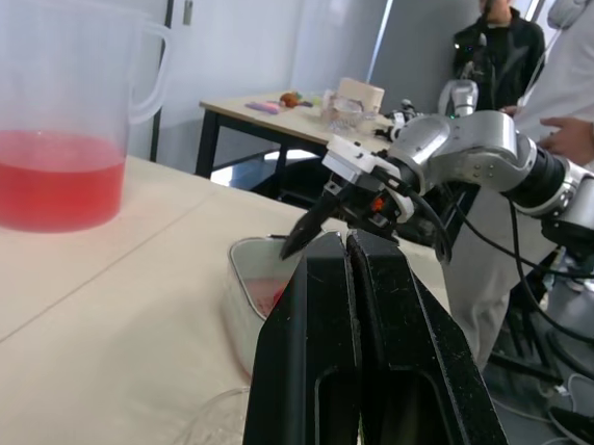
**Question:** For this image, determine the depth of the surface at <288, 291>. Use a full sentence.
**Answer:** The distance between the lens and the surface at <288, 291> is 0.073 m.

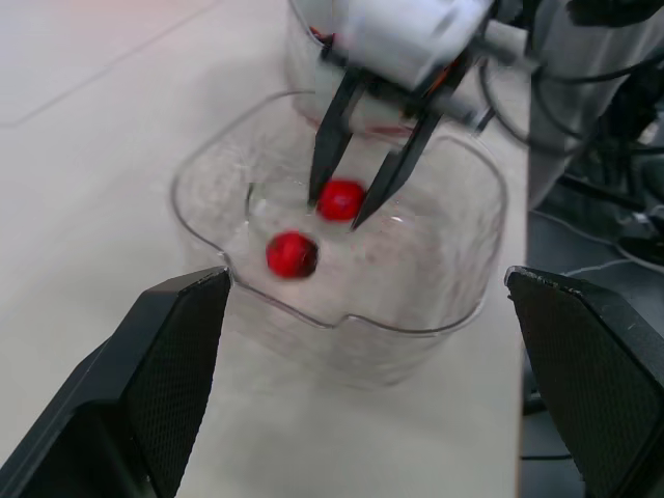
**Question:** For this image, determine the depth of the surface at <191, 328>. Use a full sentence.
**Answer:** The distance between the lens and the surface at <191, 328> is 0.075 m.

